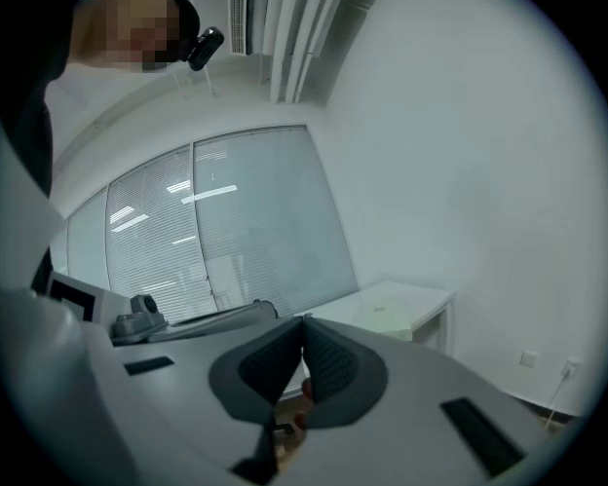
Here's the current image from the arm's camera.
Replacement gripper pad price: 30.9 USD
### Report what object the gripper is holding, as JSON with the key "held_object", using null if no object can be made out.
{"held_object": null}

### the depth at the surface at column 304, row 130? No need to be exact.
1.20 meters.

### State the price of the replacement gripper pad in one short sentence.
The replacement gripper pad costs 30.9 USD.

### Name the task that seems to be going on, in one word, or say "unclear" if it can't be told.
Unclear

### Seen from the camera, which is farther off, the spot at pixel column 386, row 311 or the surface at column 375, row 165?
The surface at column 375, row 165.

### Can you see whether the surface at column 333, row 151 or the desk at pixel column 425, row 299 is farther from the camera?
The surface at column 333, row 151.

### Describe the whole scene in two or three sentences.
A fisheye view shows a plain room with white walls, a white desk in the corner and large glass panels with blinds behind them. Grey gripper parts with dark textured pads fill the foreground, and a person with a blurred face is partly visible at the upper left. White pipes or ducts run along the ceiling.

